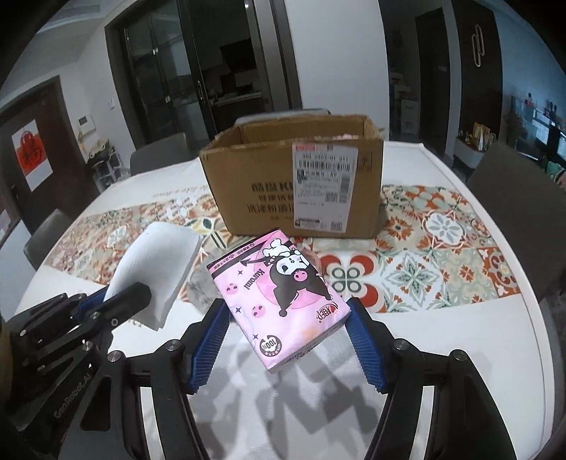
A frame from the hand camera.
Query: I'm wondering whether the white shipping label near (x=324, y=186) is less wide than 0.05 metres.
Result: No
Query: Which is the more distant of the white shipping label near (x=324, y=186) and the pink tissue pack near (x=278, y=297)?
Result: The white shipping label
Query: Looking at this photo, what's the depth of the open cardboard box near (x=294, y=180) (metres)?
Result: 0.258 metres
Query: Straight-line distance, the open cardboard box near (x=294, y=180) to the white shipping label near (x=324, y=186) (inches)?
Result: 1.5 inches
